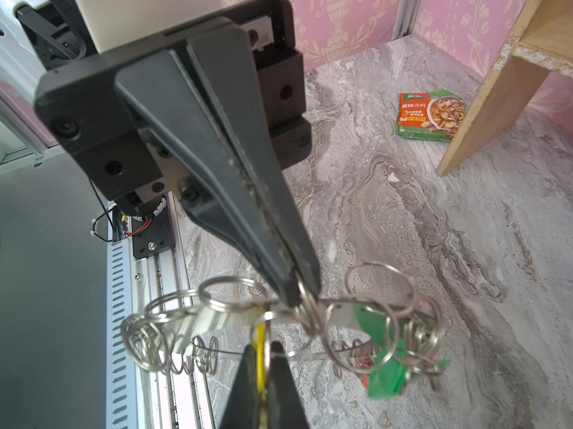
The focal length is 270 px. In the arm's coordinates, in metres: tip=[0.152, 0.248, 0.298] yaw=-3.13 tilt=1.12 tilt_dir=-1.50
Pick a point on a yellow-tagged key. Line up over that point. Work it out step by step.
Yellow-tagged key: pixel (261, 340)
Going straight down, the gripper lands at: (288, 404)
Gap right in the image: about 0.002 m
Gap up in the image: about 0.003 m
Image right, in the arm's axes = (cos(yaw), sin(yaw)) = (cos(-3.13), sin(-3.13)) = (-1.000, -0.012)
Image up, in the arm's axes = (-sin(yaw), cos(yaw)) = (0.012, -1.000)
Move = gap right * image right + gap up * image up = 0.002 * (-1.000, -0.012) + 0.003 * (0.012, -1.000) = (-0.002, -0.003) m
New position = tip + move = (0.152, 0.248) + (-0.002, -0.003) = (0.150, 0.245) m
Distance to move = sqrt((-0.002)^2 + (-0.003)^2) = 0.004 m
Lined up before moving (within 0.02 m)? 0.004 < 0.02, so yes
